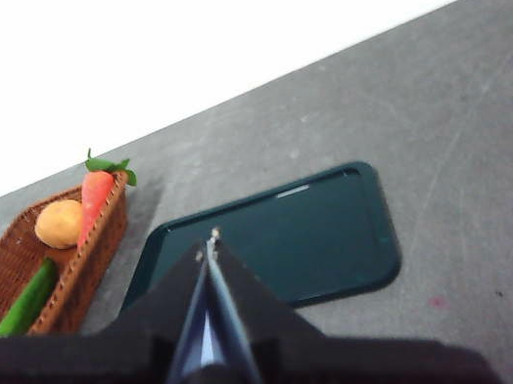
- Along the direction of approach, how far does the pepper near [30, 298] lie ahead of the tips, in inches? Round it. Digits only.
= 12
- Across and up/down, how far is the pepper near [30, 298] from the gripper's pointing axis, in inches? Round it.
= left 8 / down 10
